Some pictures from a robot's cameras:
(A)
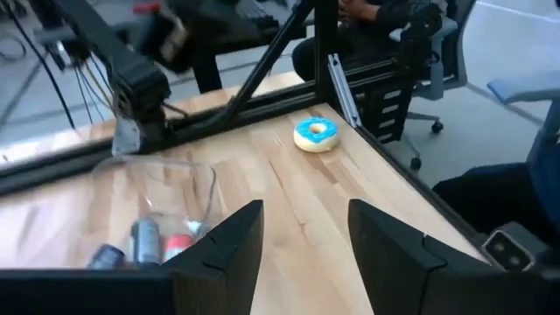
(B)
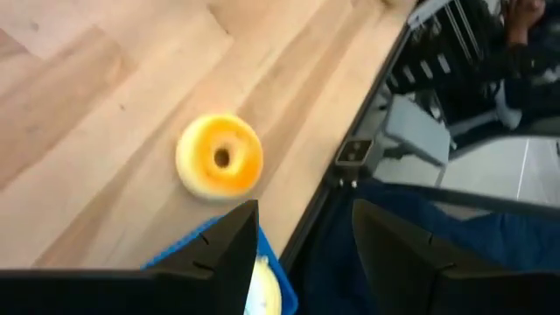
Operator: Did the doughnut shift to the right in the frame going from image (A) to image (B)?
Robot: No.
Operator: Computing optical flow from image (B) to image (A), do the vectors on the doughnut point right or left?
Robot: Right.
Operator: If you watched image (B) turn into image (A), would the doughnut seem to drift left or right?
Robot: Right.
